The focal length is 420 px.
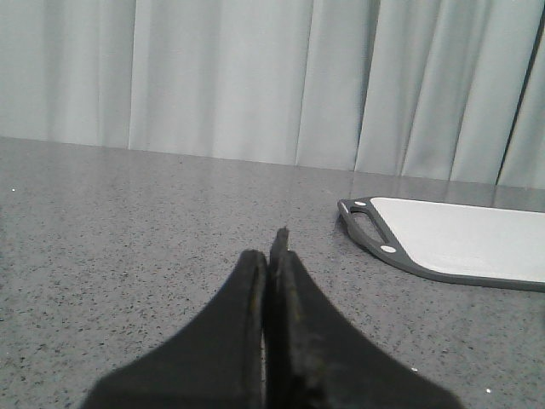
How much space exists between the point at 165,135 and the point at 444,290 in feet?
1.858

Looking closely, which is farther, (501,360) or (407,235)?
(407,235)

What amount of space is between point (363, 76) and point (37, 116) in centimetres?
59.0

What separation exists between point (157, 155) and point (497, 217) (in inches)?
22.06

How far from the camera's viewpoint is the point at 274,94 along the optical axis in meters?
0.753

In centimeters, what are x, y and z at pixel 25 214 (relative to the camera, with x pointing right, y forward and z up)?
(-26.1, 44.4, -3.0)

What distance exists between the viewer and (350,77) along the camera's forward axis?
74.9 centimetres

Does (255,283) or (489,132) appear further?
(489,132)

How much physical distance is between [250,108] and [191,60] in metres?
0.132

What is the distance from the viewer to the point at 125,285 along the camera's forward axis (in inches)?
12.92

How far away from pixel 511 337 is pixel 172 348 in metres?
0.321

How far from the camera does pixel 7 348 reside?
0.249 metres

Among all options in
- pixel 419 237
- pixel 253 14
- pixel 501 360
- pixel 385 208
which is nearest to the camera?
pixel 501 360

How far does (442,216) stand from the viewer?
55.8 centimetres

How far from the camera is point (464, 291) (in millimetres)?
374

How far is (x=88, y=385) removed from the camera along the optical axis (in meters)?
0.229

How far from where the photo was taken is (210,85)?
0.747 meters

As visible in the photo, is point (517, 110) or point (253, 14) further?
point (517, 110)

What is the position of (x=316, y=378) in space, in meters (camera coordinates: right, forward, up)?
(0.006, 0.061, -0.028)

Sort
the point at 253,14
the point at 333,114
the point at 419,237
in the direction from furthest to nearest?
the point at 333,114 > the point at 253,14 > the point at 419,237

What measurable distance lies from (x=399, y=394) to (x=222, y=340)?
3.0cm

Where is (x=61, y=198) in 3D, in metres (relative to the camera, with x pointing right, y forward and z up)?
(-0.252, 0.502, -0.015)

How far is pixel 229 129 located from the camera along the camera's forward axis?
774 mm
